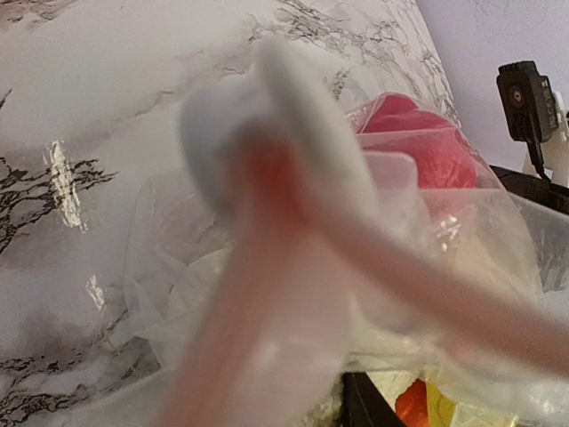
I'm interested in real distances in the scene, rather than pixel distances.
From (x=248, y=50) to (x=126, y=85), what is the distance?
78mm

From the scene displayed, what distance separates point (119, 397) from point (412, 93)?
1.246 ft

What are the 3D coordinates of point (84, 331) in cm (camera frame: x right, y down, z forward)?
(-7.7, 4.2, 8.9)

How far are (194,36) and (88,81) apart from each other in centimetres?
6.2

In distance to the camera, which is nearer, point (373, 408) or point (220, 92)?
point (373, 408)

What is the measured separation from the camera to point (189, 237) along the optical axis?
0.395 ft

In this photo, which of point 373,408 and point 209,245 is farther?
point 209,245

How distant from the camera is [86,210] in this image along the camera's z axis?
0.096 meters

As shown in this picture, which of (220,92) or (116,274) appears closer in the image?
(116,274)

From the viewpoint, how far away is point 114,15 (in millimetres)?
102

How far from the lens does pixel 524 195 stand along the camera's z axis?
0.149m

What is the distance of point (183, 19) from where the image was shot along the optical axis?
0.419ft

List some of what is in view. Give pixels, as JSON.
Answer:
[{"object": "blurred zip strip", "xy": [292, 221]}]

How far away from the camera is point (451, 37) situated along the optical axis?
0.444 metres

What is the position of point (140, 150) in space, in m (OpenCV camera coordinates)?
(-0.062, -0.029, 0.112)

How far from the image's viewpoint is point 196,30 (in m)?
0.133

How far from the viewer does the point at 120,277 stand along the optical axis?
4.02 inches

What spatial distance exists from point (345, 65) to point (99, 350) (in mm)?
250
